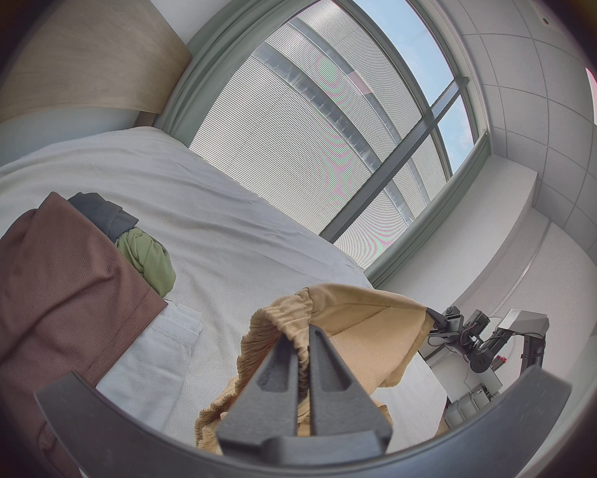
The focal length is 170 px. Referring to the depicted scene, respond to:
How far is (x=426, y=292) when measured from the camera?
5.142ft

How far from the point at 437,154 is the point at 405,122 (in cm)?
59.0

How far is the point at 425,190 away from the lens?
1.573 metres

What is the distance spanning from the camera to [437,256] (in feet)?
5.342

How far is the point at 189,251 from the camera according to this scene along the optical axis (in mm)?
335

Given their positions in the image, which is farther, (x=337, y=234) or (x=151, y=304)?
(x=337, y=234)

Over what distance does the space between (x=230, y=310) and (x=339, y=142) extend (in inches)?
53.18

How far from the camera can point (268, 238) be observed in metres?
0.674

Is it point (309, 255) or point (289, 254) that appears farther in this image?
point (309, 255)

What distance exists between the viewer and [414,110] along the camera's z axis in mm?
1152

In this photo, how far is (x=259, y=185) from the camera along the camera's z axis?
120.5 cm

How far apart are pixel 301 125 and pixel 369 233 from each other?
3.936ft

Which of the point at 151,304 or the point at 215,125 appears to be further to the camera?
the point at 215,125

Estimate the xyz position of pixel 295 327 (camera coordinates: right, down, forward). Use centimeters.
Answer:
(-0.2, 4.1, 7.2)

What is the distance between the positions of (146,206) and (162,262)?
20.6cm

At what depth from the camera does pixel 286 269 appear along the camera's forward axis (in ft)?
1.910

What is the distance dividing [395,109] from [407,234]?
126.7 cm

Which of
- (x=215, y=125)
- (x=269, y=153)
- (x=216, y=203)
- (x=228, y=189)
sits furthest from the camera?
(x=269, y=153)

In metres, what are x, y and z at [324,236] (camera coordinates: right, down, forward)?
(0.254, -0.030, 1.591)

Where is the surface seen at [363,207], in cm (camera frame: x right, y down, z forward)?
(59.6, -28.6, 145.7)

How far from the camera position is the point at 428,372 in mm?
668

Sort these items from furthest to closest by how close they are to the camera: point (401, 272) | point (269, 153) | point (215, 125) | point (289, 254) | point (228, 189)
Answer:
point (401, 272), point (269, 153), point (215, 125), point (228, 189), point (289, 254)

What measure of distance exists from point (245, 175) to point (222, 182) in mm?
350
